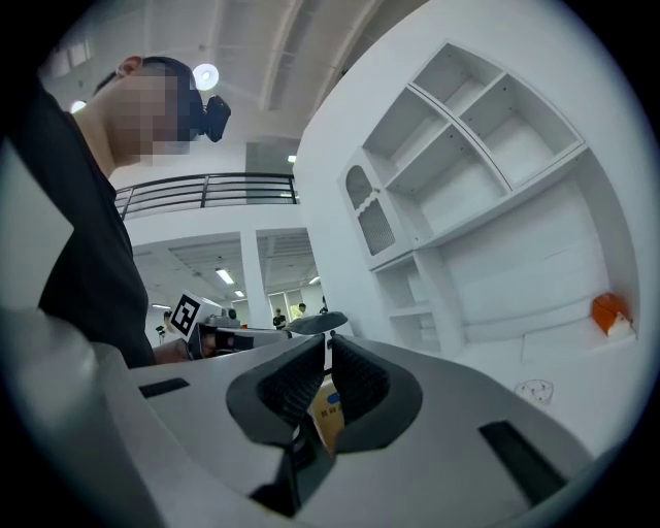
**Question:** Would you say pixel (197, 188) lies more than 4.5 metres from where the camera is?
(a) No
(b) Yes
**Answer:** (a)

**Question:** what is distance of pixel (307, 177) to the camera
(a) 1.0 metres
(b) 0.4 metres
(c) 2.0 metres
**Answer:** (c)

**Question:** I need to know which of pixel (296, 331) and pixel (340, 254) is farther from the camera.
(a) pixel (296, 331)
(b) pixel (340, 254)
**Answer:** (b)

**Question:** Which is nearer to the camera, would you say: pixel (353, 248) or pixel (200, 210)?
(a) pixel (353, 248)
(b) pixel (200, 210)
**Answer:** (a)

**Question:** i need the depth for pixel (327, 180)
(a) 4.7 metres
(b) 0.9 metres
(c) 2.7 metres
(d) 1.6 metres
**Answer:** (d)

